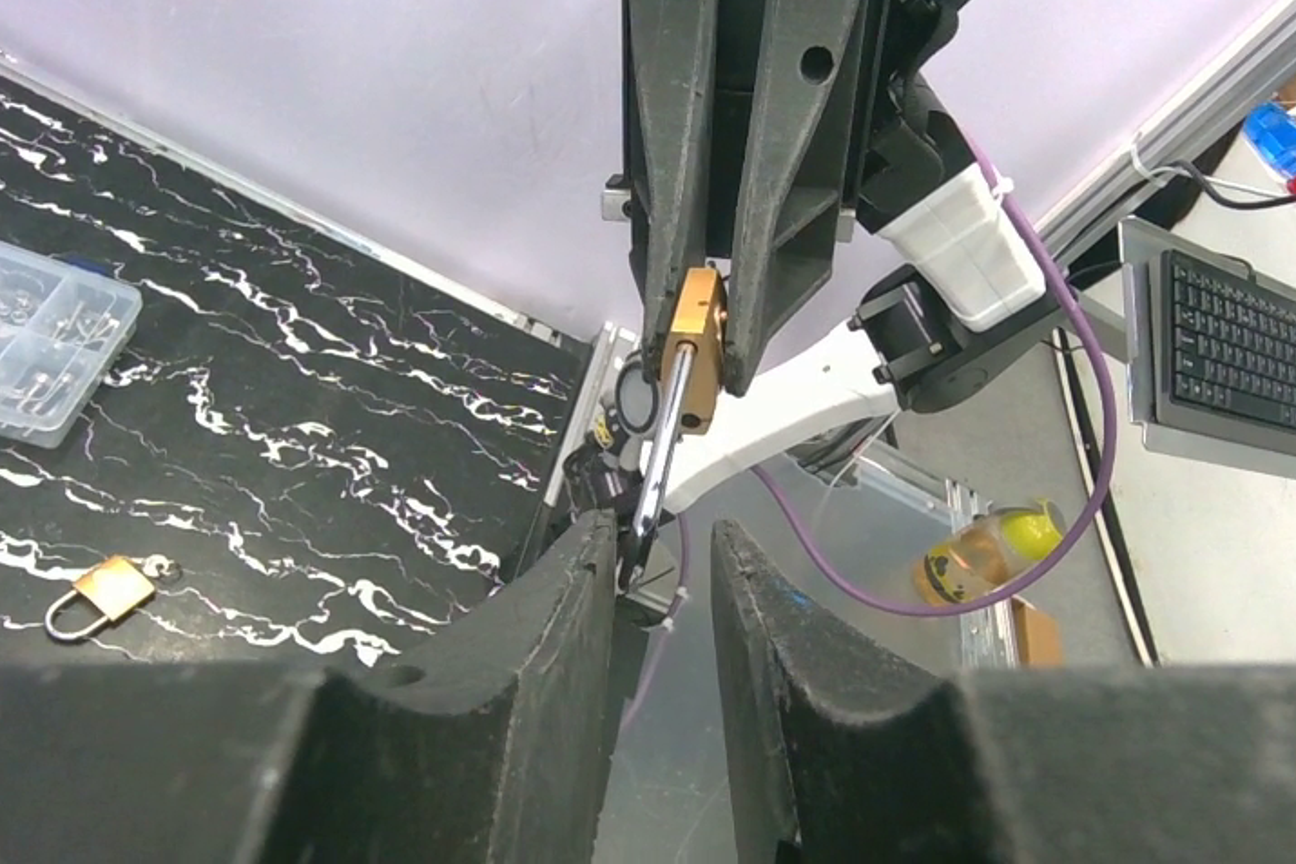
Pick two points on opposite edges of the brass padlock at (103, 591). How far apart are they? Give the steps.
Real size ≈ 3.9 cm
Edge pixels: (88, 570), (123, 617)
Size in the image = √((123 − 88)² + (617 − 570)²) = 59 px
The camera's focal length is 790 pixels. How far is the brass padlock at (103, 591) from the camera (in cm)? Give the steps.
Depth = focal length × real size ÷ size in the image = 790 × 3.9 ÷ 59 = 52.2 cm
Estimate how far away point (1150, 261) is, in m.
0.645
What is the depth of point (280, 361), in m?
0.672
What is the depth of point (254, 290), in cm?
69.9
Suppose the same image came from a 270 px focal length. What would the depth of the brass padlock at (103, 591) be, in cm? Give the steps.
Depth = focal length × real size ÷ size in the image = 270 × 3.9 ÷ 59 = 17.8 cm
